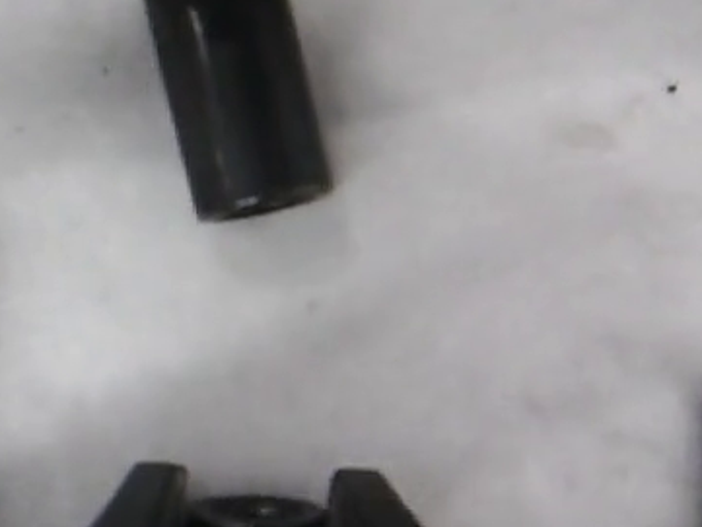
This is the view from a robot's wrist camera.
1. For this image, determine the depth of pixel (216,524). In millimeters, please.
around 105 mm
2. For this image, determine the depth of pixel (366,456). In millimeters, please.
around 125 mm
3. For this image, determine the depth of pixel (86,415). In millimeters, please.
around 118 mm
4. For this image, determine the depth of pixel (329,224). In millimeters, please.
around 126 mm
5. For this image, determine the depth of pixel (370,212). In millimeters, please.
around 127 mm
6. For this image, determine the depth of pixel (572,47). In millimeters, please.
around 134 mm
